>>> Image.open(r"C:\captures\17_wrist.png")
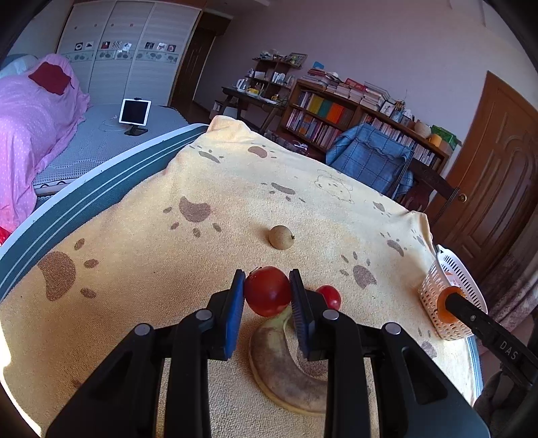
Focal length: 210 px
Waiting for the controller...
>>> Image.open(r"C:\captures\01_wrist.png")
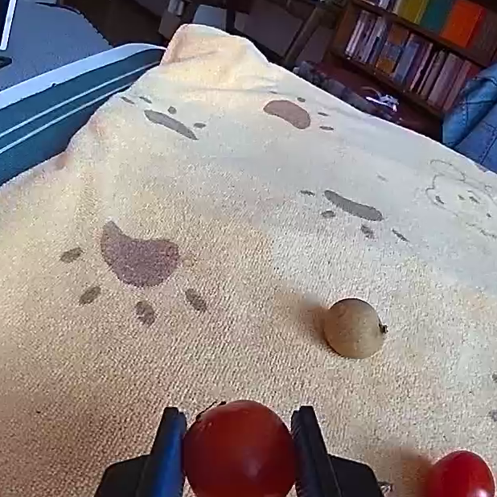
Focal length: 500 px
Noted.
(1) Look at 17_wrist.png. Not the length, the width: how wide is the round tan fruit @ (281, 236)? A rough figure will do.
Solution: approx. 0.03 m
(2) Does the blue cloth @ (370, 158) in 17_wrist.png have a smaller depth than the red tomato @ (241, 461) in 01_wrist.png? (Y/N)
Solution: N
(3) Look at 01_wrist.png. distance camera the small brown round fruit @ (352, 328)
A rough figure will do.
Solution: approx. 0.21 m
